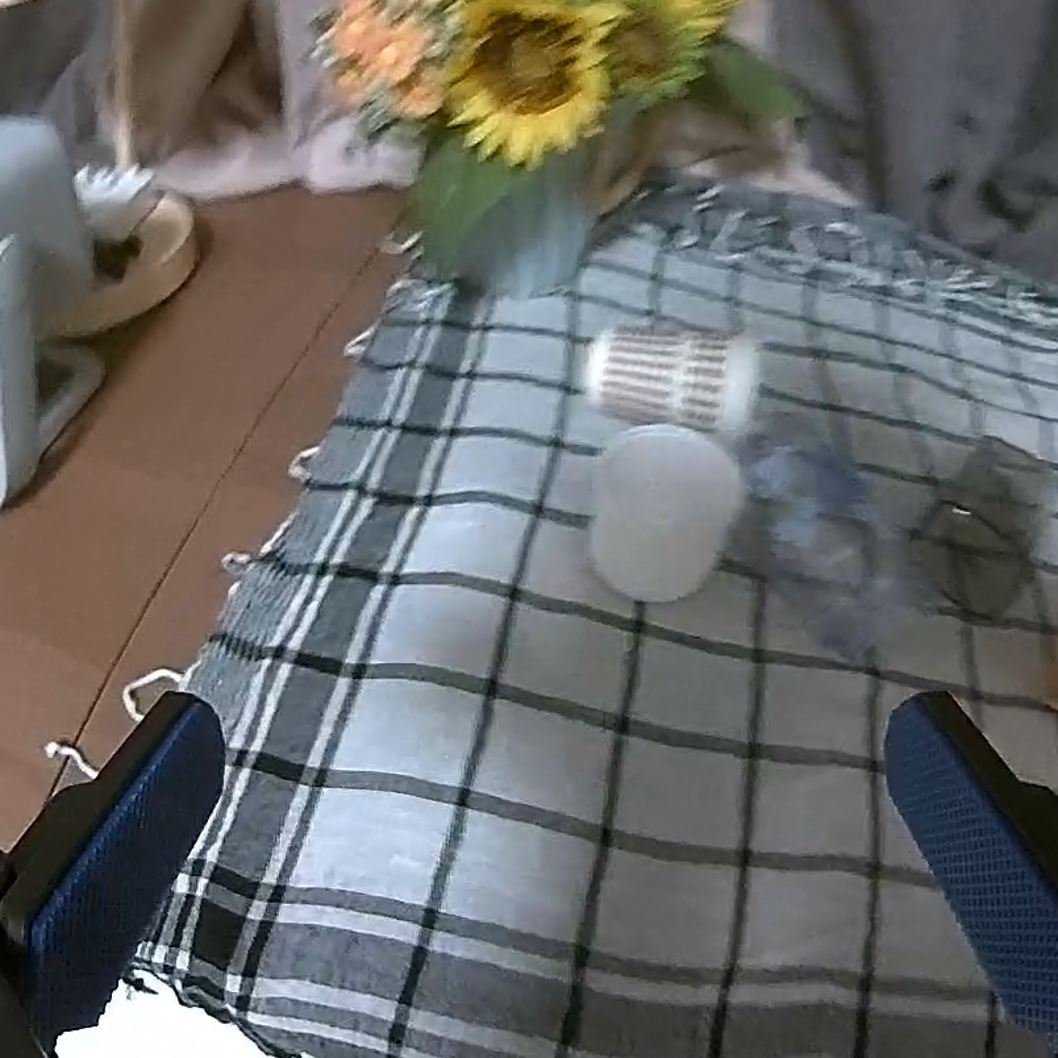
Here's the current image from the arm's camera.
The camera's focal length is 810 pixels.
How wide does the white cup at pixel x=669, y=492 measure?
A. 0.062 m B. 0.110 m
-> A
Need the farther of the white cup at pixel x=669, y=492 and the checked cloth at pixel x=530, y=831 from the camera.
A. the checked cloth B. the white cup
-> B
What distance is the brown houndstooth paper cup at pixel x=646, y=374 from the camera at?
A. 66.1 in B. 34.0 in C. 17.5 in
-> C
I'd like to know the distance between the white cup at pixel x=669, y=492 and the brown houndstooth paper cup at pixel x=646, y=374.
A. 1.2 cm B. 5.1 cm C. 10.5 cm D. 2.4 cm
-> C
